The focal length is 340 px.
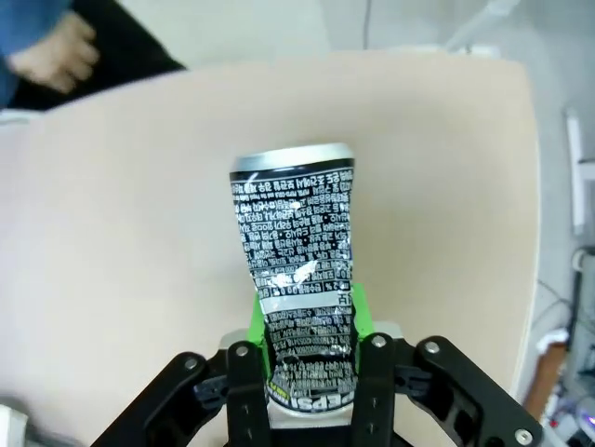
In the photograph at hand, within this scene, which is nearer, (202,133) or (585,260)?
(202,133)

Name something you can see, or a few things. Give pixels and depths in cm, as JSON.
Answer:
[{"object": "black can", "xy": [297, 298], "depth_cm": 12.6}]

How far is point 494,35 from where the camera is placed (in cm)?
94.2

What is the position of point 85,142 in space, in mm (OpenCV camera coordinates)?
(-156, -63, 204)

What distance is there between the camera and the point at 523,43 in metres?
0.937

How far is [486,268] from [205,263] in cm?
19.1

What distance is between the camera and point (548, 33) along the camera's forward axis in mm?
921

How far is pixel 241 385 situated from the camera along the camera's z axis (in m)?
0.093

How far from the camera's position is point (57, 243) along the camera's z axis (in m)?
0.217

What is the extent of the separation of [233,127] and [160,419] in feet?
0.547

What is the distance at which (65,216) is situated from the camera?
0.214 metres

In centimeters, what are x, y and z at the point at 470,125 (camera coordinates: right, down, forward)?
(11.0, -6.8, 19.4)

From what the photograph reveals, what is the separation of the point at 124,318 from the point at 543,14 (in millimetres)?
1610

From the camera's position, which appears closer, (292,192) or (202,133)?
(292,192)

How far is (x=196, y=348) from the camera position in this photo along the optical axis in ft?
0.736

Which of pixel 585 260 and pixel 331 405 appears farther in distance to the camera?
pixel 585 260

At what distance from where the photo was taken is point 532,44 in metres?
0.934

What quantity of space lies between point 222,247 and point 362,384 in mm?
143
